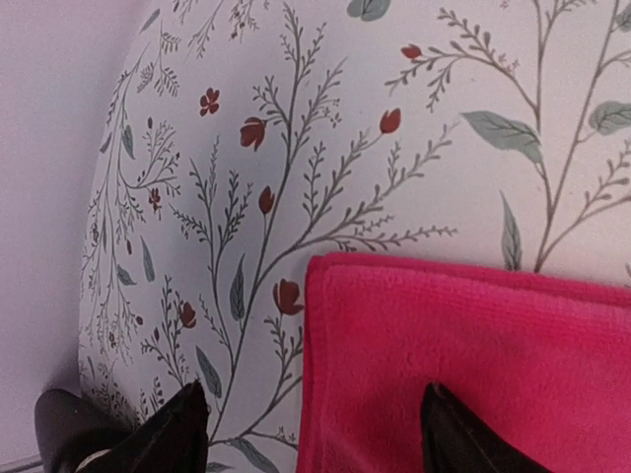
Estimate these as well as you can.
Input: Less than 30 cm between the lens and the spot at pixel 414,182? (yes/no)
Output: Yes
Input: From where this photo was taken, how far away is the spot at pixel 227,35 in centimetres? Roughly is fine.
Output: 16 cm, roughly.
Input: The spot at pixel 163,290 and the spot at pixel 47,212: which one is nearer to the camera?
Output: The spot at pixel 163,290 is the nearer one.
Input: Tell me the distance from the viewpoint to the spot at pixel 339,28. Use centimetres. Roughly is fine.
Output: That's 12 cm.
